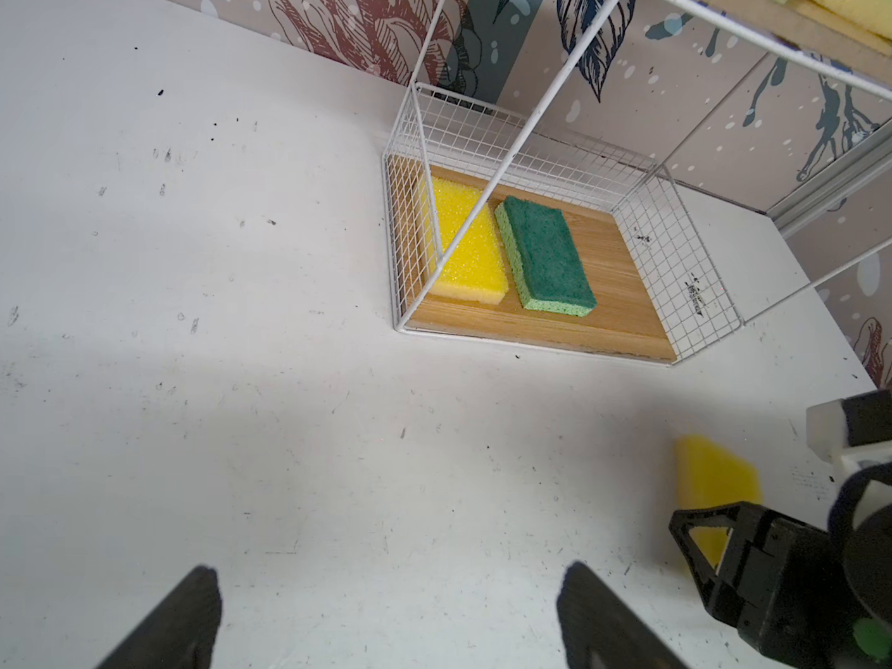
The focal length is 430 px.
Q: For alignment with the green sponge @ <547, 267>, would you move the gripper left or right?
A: right
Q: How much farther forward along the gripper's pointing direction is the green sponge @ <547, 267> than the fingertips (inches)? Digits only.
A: 12
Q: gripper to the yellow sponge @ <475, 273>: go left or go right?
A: right
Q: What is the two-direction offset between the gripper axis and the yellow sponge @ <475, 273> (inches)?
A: right by 3 / down by 1
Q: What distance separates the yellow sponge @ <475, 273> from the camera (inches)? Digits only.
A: 14
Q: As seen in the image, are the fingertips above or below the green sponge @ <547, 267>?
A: below
